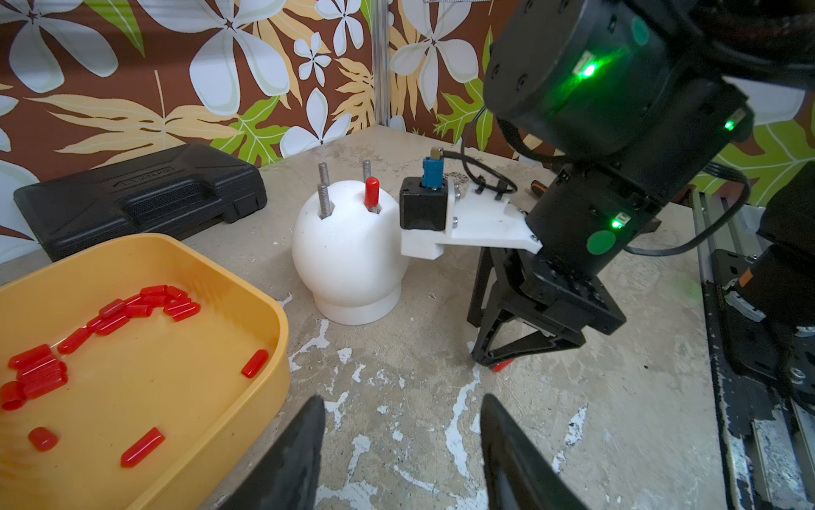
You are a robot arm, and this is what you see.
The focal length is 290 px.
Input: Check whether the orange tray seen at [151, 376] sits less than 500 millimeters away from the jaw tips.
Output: yes
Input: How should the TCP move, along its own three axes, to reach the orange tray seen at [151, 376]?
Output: left: 216 millimeters, down: 111 millimeters, forward: 109 millimeters
